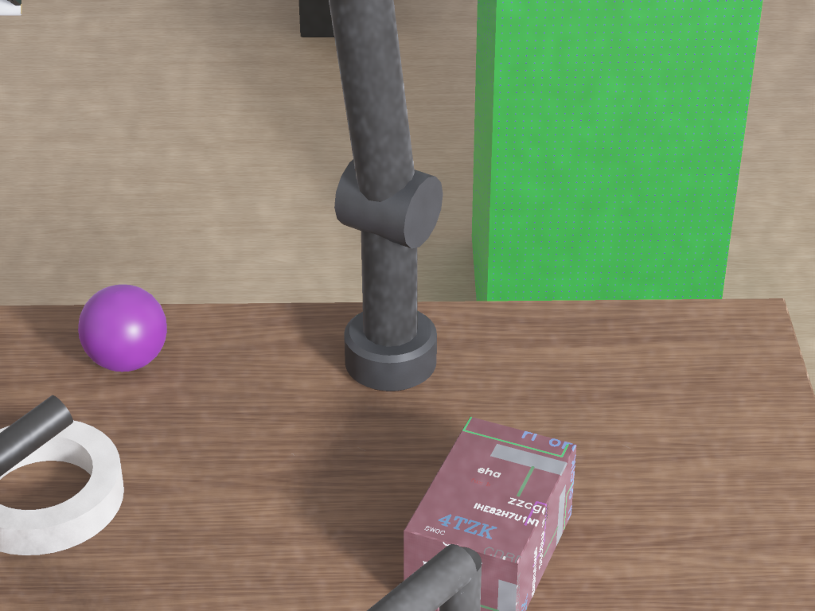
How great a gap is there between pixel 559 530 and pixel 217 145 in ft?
6.634

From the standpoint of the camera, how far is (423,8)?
349.6 centimetres

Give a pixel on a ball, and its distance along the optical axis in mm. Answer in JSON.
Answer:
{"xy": [122, 328], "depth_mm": 1260}

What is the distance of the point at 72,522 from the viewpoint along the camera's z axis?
3.747ft

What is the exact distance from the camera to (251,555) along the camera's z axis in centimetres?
114.7

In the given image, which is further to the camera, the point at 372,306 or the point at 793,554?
the point at 372,306

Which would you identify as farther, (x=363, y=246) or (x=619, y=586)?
(x=363, y=246)

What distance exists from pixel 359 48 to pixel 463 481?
290 mm

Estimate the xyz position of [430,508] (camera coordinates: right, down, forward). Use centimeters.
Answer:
(1.5, 13.0, 108.7)

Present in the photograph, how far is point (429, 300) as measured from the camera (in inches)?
106.21

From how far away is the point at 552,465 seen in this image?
3.671 ft

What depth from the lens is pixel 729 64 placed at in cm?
215.5

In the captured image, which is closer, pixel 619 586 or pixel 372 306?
pixel 619 586

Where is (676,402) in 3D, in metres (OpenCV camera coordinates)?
(0.202, 0.073, 1.273)

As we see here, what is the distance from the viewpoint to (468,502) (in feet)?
3.581

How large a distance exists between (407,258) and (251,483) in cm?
19.7

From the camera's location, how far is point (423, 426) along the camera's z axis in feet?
4.105

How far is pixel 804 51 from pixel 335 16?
242.8 cm
